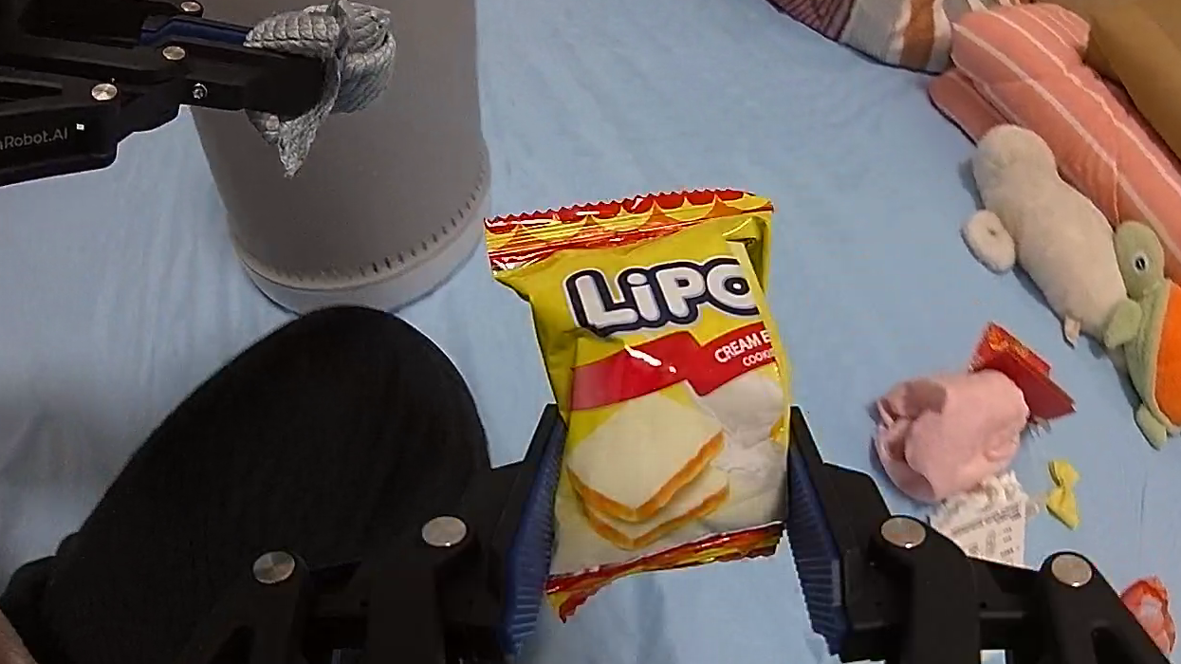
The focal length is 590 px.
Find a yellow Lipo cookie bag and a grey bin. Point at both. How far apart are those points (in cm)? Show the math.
Yellow Lipo cookie bag: at (654, 323), depth ≈ 10.3 cm
Grey bin: at (379, 217), depth ≈ 36.4 cm
Offset across the image ≈ 20.3 cm
Depth offset = 36.4 - 10.3 = 26.1 cm
Total distance = √(offset across the image² + depth offset²) = √(20.3² + 26.1²) = 33.1 cm
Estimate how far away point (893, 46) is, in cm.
85.3
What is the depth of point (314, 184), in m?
0.319
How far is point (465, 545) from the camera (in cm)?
7.3
